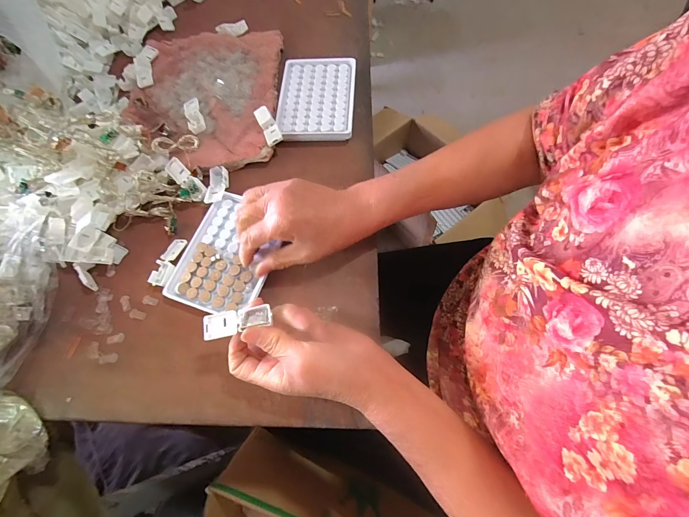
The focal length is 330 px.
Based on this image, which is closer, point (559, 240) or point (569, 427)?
point (569, 427)

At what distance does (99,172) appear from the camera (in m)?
0.36

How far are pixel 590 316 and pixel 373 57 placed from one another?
1523 mm

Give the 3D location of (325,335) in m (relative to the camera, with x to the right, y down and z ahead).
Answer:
(-0.016, 0.061, 0.262)

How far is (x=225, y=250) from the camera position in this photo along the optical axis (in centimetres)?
34.4

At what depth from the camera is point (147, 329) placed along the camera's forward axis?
32.7 cm

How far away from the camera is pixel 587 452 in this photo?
189 mm

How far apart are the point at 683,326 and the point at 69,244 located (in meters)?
0.47

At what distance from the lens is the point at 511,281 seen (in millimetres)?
282

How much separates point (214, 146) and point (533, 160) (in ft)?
1.17

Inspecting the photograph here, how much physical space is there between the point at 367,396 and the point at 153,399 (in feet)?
0.66

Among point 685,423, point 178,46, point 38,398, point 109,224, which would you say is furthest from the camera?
point 178,46

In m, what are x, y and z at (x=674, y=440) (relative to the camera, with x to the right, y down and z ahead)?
(0.147, 0.081, 0.151)

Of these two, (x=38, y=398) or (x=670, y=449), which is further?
(x=38, y=398)

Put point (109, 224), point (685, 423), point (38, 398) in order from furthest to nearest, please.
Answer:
point (109, 224), point (38, 398), point (685, 423)

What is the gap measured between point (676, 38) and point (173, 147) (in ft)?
1.49

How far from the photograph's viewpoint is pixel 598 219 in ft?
0.70

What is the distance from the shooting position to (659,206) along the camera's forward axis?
0.18 m

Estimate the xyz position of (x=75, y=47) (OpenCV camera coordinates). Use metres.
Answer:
(-0.402, -0.316, 0.471)

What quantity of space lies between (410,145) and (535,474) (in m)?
1.14

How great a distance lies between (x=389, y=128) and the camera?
1.14 meters

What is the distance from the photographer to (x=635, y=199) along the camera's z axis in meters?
0.19

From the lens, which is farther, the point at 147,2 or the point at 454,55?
the point at 454,55
